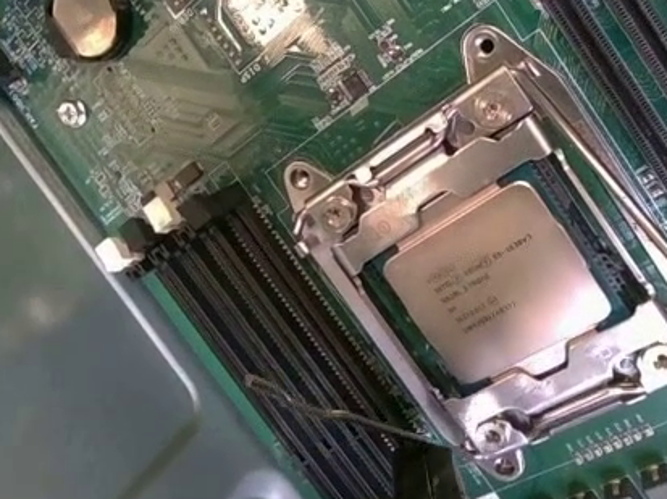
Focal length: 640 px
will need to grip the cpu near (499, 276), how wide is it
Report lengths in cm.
4.3 centimeters or so.
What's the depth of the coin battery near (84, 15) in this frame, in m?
0.165 meters, roughly.
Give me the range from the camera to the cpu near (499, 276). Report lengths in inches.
I'd estimate 5.9 inches.
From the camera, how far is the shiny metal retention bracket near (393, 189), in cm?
It's roughly 15.4 centimeters from the lens.
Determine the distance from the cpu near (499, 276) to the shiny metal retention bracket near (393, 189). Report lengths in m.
About 0.033 meters.
